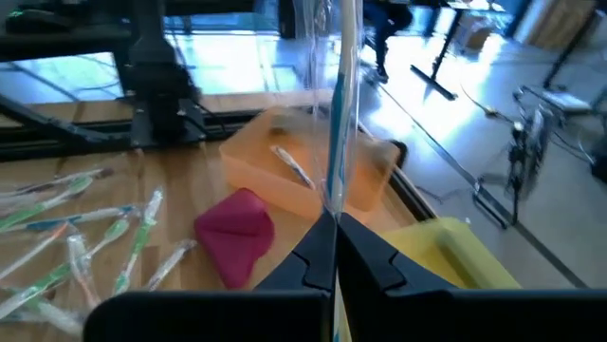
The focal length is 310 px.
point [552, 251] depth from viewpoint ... 161.2 centimeters
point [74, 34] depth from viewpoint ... 72.5 centimeters
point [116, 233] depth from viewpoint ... 40.1 centimeters
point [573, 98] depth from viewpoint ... 300.2 centimeters
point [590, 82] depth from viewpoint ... 342.7 centimeters
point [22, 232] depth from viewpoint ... 38.5 centimeters
